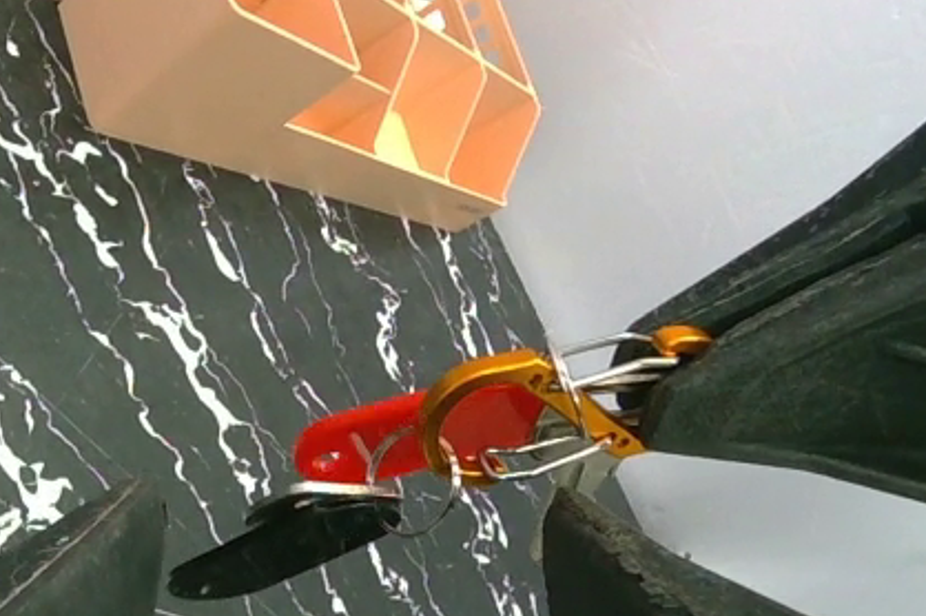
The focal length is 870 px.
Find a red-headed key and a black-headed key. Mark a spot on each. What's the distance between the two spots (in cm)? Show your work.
Red-headed key: pixel (371, 442), depth ≈ 13.3 cm
Black-headed key: pixel (269, 550), depth ≈ 13.7 cm
Difference across the image ≈ 2.4 cm
Depth difference = 13.7 - 13.3 = 0.4 cm
Straight-line distance = √(difference across the image² + depth difference²) = √(2.4² + 0.4²) = 2.4 cm
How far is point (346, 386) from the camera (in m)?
0.45
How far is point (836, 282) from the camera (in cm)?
12.5
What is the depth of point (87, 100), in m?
0.37
